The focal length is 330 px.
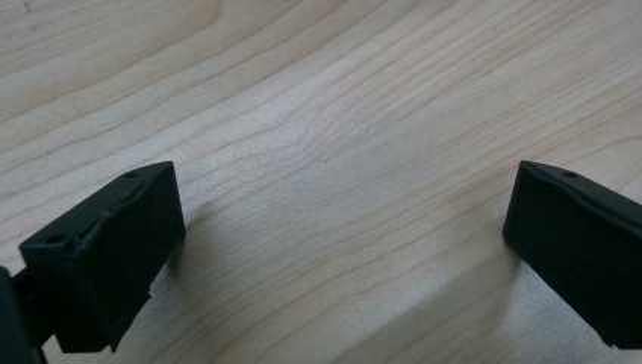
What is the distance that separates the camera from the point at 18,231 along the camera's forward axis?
9.7 cm

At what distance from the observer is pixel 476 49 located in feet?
0.415

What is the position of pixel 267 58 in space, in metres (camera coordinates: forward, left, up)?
(0.123, 0.020, 0.046)

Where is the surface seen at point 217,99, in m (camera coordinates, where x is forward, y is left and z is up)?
(0.116, 0.037, 0.029)

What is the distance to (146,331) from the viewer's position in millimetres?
87

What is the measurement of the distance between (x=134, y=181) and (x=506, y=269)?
0.100m

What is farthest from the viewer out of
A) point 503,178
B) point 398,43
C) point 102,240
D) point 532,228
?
point 398,43

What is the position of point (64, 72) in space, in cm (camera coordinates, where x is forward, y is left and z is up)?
(11.9, 9.4, 4.0)

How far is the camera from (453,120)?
0.114 metres

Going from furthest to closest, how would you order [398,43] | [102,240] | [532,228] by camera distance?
[398,43] > [532,228] > [102,240]

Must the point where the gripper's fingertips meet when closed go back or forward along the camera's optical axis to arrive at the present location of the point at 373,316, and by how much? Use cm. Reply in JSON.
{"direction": "back", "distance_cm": 2.2}

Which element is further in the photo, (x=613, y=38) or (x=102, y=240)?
(x=613, y=38)

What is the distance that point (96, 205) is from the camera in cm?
6.0

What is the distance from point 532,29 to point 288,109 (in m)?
0.104

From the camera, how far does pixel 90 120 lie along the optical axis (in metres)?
0.112

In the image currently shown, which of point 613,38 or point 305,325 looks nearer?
point 305,325

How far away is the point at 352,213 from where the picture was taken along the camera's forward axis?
0.330ft

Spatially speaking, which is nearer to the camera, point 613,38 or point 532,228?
point 532,228

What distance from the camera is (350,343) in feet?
0.285

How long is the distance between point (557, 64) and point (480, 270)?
3.48 inches

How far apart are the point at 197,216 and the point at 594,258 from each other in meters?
0.097

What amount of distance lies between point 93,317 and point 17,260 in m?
0.064

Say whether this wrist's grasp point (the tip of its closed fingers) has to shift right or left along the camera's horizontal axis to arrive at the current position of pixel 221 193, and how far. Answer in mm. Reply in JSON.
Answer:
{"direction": "left", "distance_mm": 41}

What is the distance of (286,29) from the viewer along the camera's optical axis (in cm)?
12.8

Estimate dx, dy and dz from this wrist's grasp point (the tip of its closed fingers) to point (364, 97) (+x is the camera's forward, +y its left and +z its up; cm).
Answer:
(0.5, -0.5, 3.2)

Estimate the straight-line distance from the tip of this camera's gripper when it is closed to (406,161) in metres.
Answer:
0.020

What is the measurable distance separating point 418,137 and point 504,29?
64 millimetres
